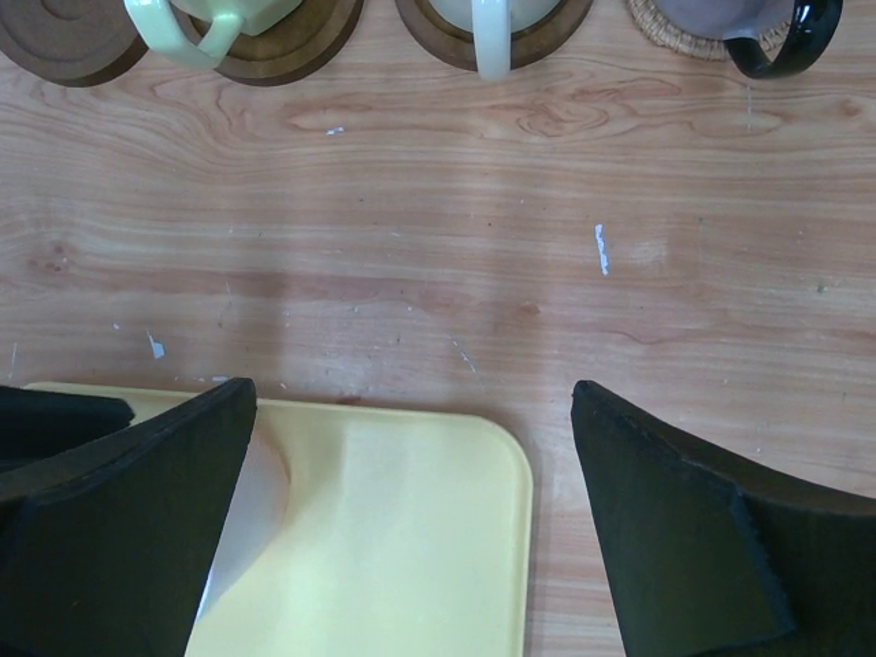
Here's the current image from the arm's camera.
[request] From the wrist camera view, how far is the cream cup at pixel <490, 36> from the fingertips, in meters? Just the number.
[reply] 0.145
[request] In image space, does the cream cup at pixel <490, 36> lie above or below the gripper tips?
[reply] Above
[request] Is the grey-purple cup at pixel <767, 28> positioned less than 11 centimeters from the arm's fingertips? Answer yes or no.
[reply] No
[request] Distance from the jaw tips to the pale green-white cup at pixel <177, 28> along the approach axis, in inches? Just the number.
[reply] 5.1
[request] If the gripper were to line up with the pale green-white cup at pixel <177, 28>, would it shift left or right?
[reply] left
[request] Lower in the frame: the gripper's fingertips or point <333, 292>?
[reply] The gripper's fingertips
